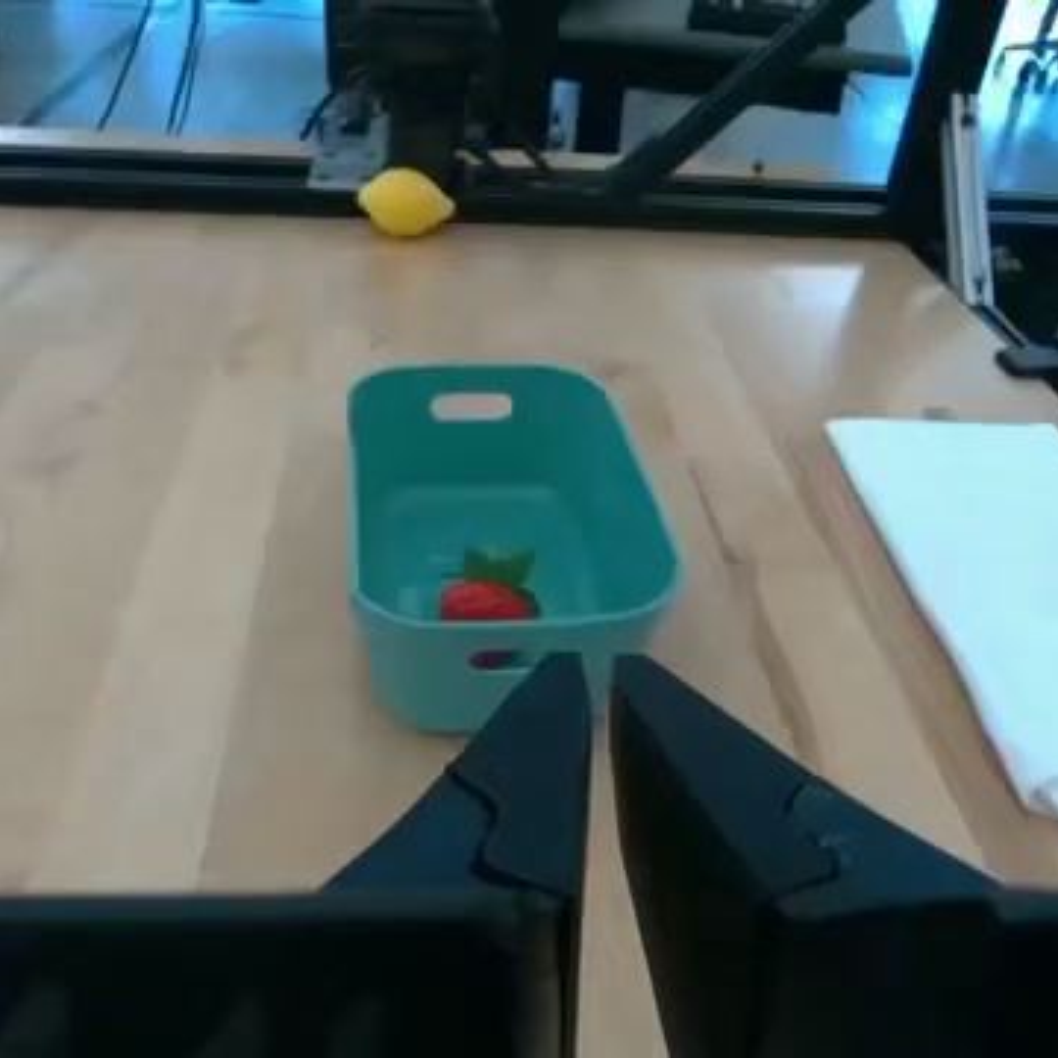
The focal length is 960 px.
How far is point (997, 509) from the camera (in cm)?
41.5
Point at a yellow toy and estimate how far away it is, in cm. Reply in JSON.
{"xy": [404, 201], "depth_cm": 61.9}
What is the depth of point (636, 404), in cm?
48.2
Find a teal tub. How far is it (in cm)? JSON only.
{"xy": [495, 456], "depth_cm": 39.9}
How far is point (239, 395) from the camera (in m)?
0.464
